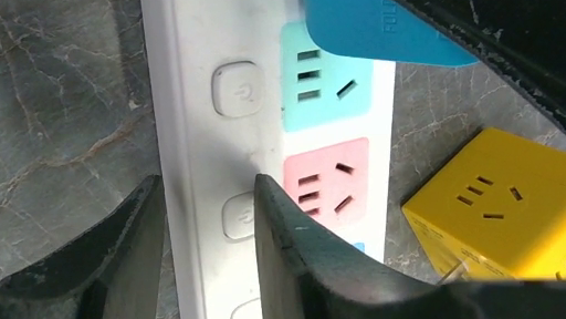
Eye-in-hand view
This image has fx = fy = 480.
The axial distance from the jaws to the yellow cube @ (516, 213) is 1.2 cm.
Along the tool axis, the white power strip @ (220, 11) sits beyond the tool tip by 2.5 cm.
Relative to my fingers, the yellow cube @ (516, 213) is on my right.
The side offset from the fingertips to the white power strip @ (220, 11) works out to 0.4 cm right.
